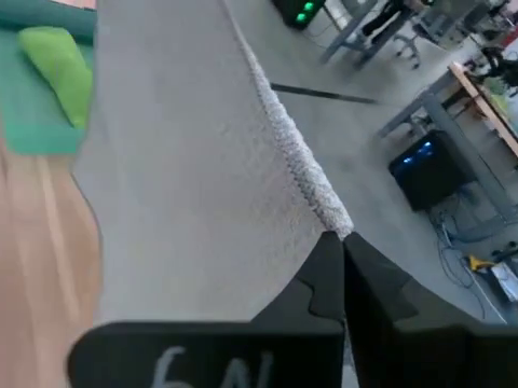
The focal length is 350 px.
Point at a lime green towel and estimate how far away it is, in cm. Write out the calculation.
Pixel: (59, 66)
Edge pixels: (48, 82), (83, 58)
Apparent size = √((83 − 48)² + (82 − 58)²) = 42 px
True size ≈ 6.3 cm
Depth = focal length × true size / apparent size = 350 × 6.3 / 42 = 52.5 cm
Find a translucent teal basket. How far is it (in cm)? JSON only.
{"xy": [19, 119], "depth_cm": 47.9}
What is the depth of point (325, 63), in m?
3.348
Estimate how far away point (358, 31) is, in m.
3.516
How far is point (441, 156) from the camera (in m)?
2.715
